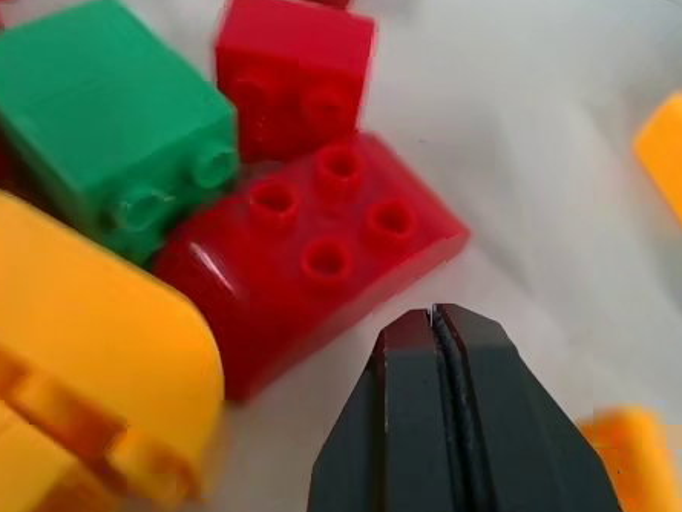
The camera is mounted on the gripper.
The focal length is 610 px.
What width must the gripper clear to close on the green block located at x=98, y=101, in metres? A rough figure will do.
Looks like 0.04 metres.
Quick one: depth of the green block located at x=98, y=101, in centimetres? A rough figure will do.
The camera is 10 centimetres from the green block located at x=98, y=101.
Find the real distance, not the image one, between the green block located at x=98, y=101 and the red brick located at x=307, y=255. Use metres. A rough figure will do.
It comes to 0.04 metres.
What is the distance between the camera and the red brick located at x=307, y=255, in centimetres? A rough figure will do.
It's roughly 11 centimetres from the lens.
